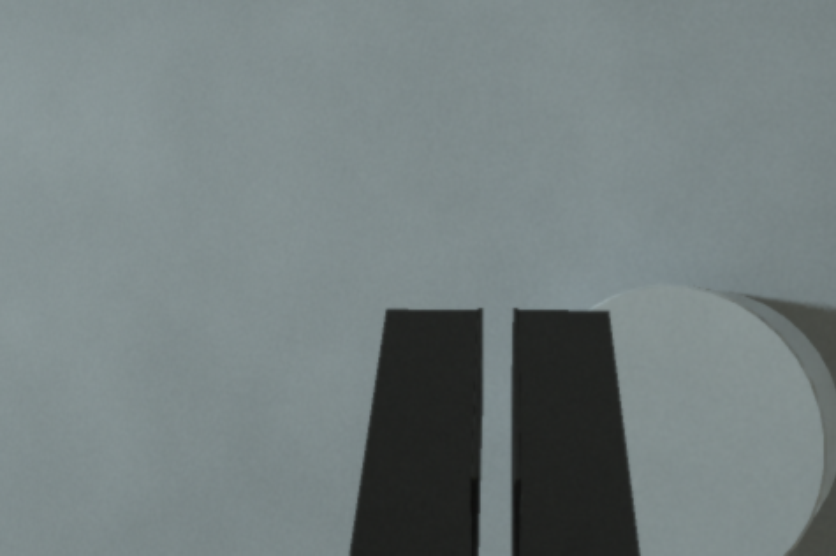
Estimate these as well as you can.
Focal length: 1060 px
Before approaching the cylinder @ <722, 421>, the arm must first move 2.7cm to the right and 1.9cm down.
Relative to the gripper's fingertips, the point at <190, 472> is positioned 5.5cm to the left, 6.7cm down and 4.5cm forward.
Counting only the direction the gripper points, the cylinder @ <722, 421> is ahead of the jaw tips by 0.8cm.
